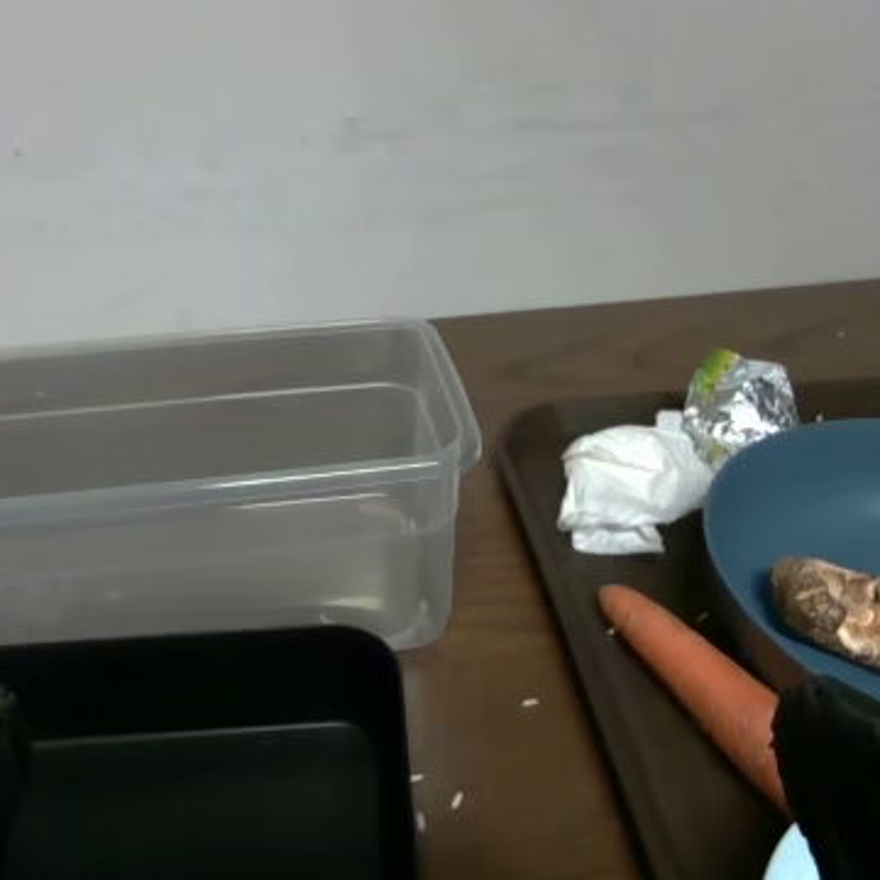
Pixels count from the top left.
If you cropped rows off the top of the photo one at a time, which of the white tissue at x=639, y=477 or the carrot would disappear first?
[1] the white tissue
[2] the carrot
Answer: [1]
For the white tissue and the carrot to be equally far from the camera by moving only the white tissue, should the white tissue go away from the camera or toward the camera?
[1] toward the camera
[2] away from the camera
Answer: [1]
Looking through the wrist camera, on which side of the gripper would you not find the carrot: left or right?
[1] left
[2] right
Answer: [1]
Suppose the lens is sharp at the distance of the white tissue. Is the carrot blurry from being behind the focus or in front of the focus?
[1] in front of the focus
[2] behind the focus
Answer: [1]
Coming at the carrot from the side nearest the gripper: is that from the left or right in the image?
[1] right
[2] left
Answer: [2]
After a quarter turn to the right, which edge would the white tissue be closer to, the top or bottom?
[1] bottom
[2] top
Answer: [1]
